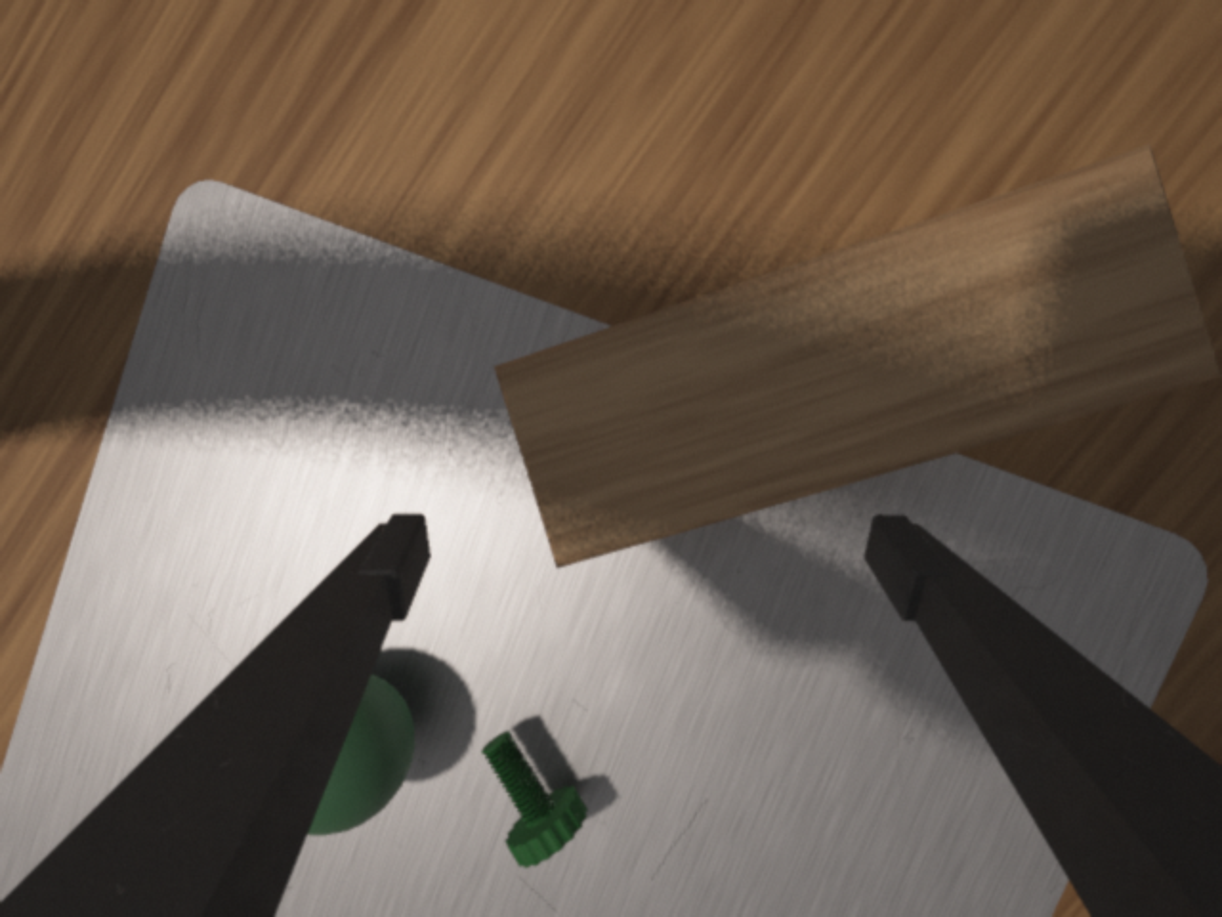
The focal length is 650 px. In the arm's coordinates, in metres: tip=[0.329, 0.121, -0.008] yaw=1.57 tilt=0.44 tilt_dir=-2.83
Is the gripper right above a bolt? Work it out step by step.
Bolt: at (535, 805)
Spot straight below the gripper: (662, 503)
Gap right in the image: about -0.035 m
Gap up in the image: about -0.085 m
Image right, in the arm's axes = (cos(yaw), sin(yaw)) = (cos(1.57), sin(1.57)) = (0.001, 1.000)
Image up, in the arm's axes = (-sin(yaw), cos(yaw)) = (-1.000, 0.001)
Move = gap right * image right + gap up * image up = -0.035 * (0.001, 1.000) + (-0.085) * (-1.000, 0.001) = (0.085, -0.035) m
New position = tip + move = (0.329, 0.121) + (0.085, -0.035) = (0.414, 0.086) m
Length of the move = sqrt(0.085^2 + (-0.035)^2) = 0.092 m
Lined up (within 0.02 m)? 0.092 >= 0.02, so no
